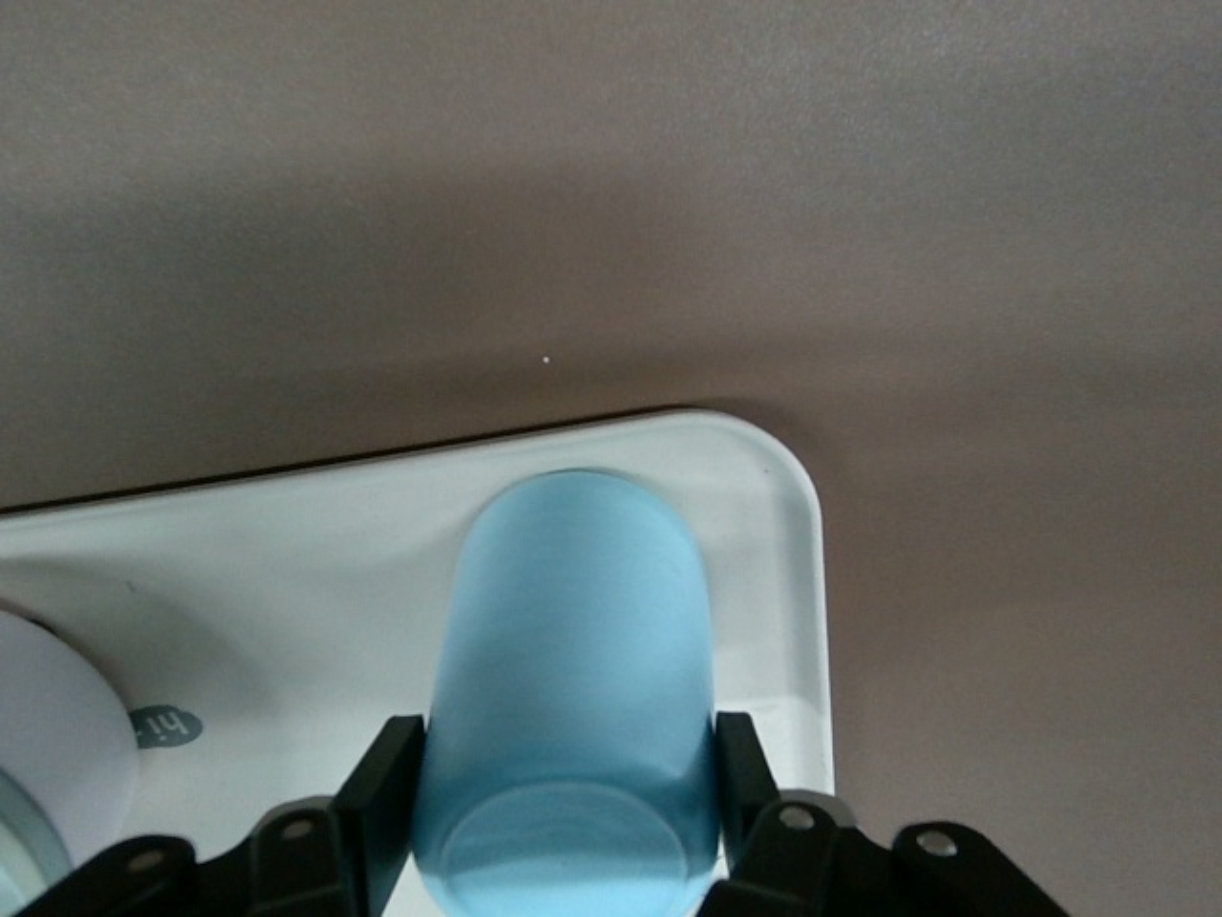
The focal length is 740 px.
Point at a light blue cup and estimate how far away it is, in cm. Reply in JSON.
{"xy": [573, 667], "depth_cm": 13.7}
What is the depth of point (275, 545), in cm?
20.3
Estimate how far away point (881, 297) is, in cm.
18.4
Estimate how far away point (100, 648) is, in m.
0.213
